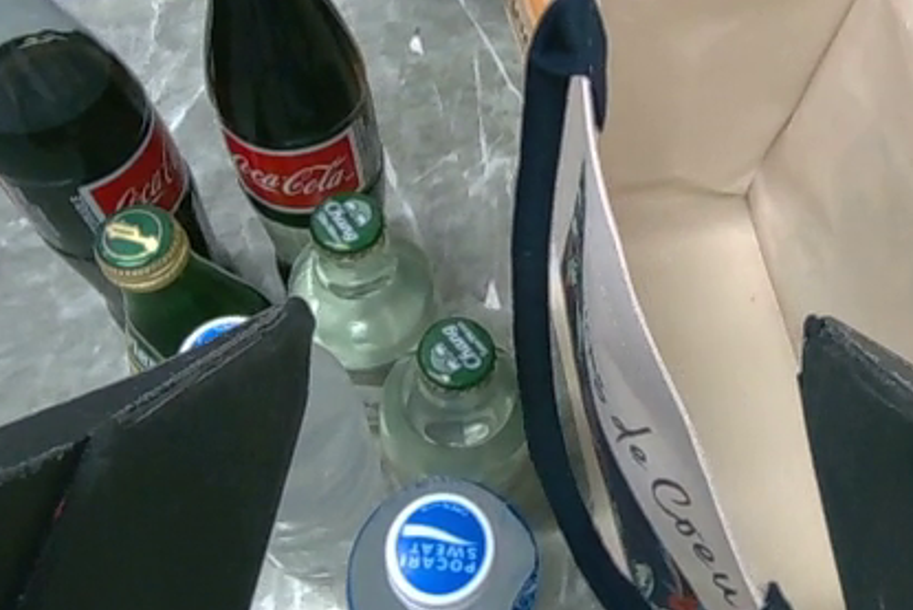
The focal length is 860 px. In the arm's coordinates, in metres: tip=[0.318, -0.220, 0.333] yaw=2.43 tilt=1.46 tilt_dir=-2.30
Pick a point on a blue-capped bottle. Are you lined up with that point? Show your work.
Blue-capped bottle: at (443, 573)
Where the gripper would land, going straight down: (506, 513)
Gap right in the picture ~ -0.016 m
Gap up in the picture ~ -0.019 m
Picture right, in the arm's axes = (cos(yaw), sin(yaw)) = (cos(2.43), sin(2.43)) = (-0.757, 0.653)
Picture up, in the arm's axes = (-sin(yaw), cos(yaw)) = (-0.653, -0.757)
Move = gap right * picture right + gap up * picture up = -0.016 * (-0.757, 0.653) + (-0.019) * (-0.653, -0.757) = (0.025, 0.004) m
Goal = tip + move = (0.318, -0.220) + (0.025, 0.004) = (0.343, -0.216) m
Length of the move = sqrt(0.025**2 + 0.004**2) = 0.025 m
Lined up (within 0.02 m)? 0.025 >= 0.02, so no
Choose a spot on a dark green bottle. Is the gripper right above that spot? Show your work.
Dark green bottle: at (179, 293)
Where the gripper would land, going straight down: (506, 513)
Gap right in the picture ~ -0.120 m
Gap up in the picture ~ 0.080 m
Picture right, in the arm's axes = (cos(yaw), sin(yaw)) = (cos(2.43), sin(2.43)) = (-0.757, 0.653)
Picture up, in the arm's axes = (-sin(yaw), cos(yaw)) = (-0.653, -0.757)
Move = gap right * picture right + gap up * picture up = -0.120 * (-0.757, 0.653) + 0.080 * (-0.653, -0.757) = (0.039, -0.139) m
Goal = tip + move = (0.318, -0.220) + (0.039, -0.139) = (0.357, -0.359) m
Length of the move = sqrt(0.039**2 + (-0.139)**2) = 0.144 m
Lined up (within 0.02 m)? 0.144 >= 0.02, so no
